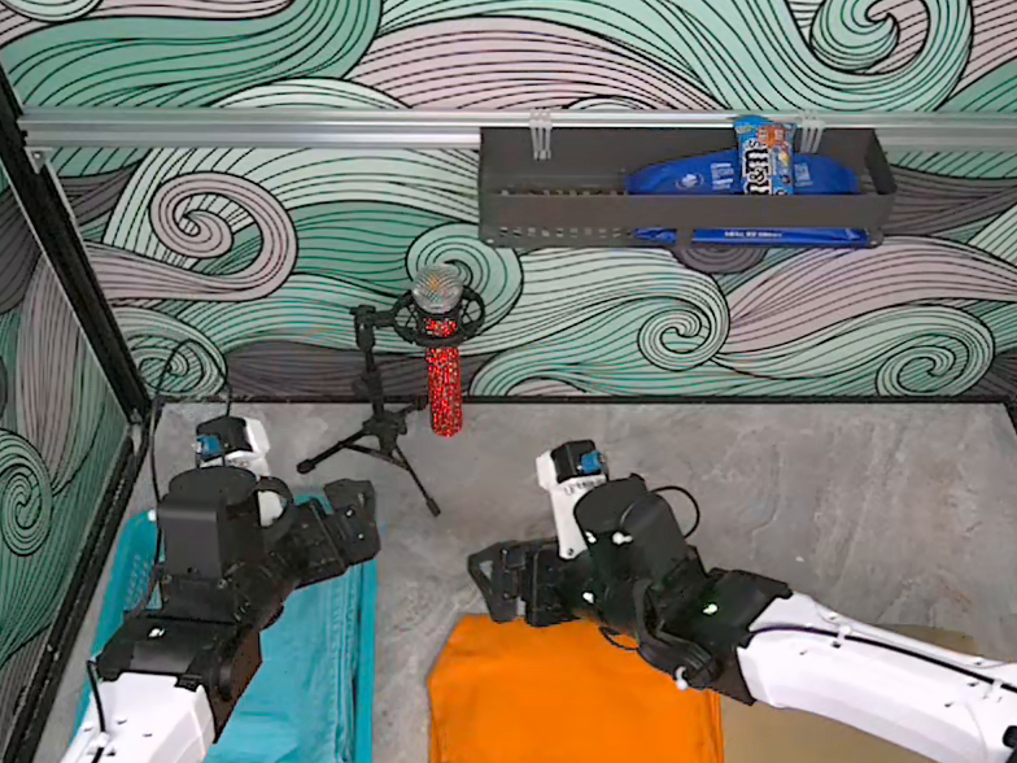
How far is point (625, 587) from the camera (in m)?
0.67
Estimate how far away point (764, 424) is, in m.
1.22
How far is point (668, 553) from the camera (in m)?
0.66
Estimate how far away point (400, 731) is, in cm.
94.3
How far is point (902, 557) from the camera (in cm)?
109.0
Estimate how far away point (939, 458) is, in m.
1.18
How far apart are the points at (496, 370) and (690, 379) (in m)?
0.26
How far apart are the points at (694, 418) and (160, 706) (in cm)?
83.4
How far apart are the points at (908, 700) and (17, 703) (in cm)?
91.1
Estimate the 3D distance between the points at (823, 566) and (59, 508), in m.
0.88
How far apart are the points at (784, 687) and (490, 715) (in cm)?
40.4
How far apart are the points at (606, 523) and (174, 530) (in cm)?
28.2
